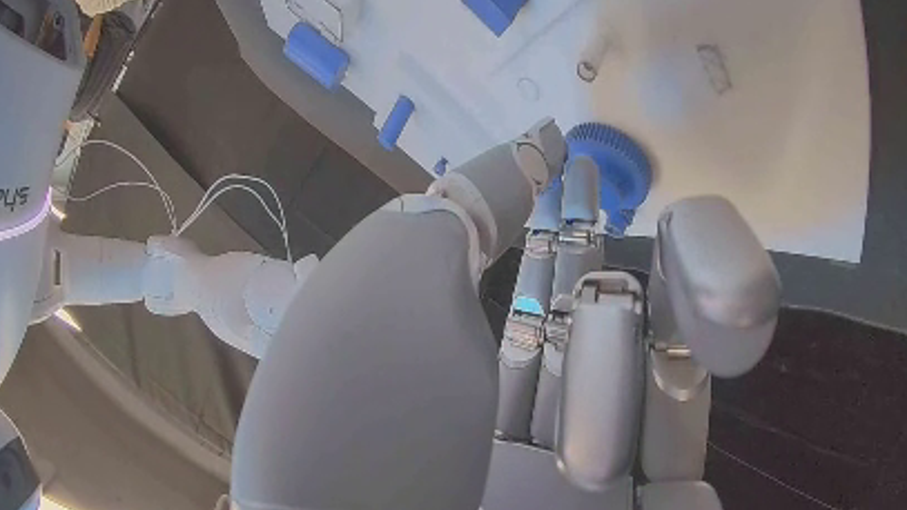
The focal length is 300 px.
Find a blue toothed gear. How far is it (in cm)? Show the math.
Position in the image: (625, 172)
Edges: (591, 124), (634, 209)
Size in pixels = √((634 − 591)² + (209 − 124)²) = 95 px
Actual size ≈ 5.2 cm
Depth = focal length × actual size ÷ size in pixels = 300 × 5.2 ÷ 95 = 16.4 cm
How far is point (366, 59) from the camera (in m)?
0.245
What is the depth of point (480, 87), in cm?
19.2
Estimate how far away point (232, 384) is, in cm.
97.1
